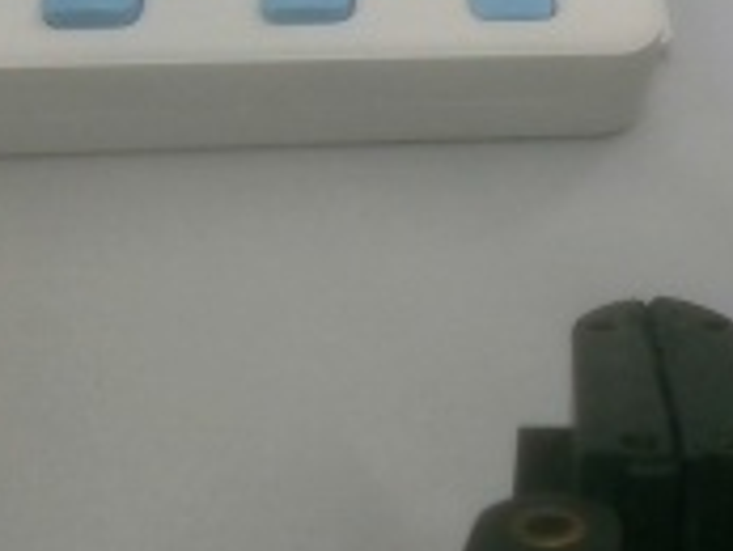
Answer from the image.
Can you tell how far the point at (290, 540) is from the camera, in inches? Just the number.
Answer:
7
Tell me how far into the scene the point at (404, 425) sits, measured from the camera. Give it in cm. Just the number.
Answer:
18
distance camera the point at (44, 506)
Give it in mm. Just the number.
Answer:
181
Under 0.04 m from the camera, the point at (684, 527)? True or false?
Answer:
False.
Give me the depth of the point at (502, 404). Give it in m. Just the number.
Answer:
0.18
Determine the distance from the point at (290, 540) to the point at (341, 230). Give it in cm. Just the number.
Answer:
7
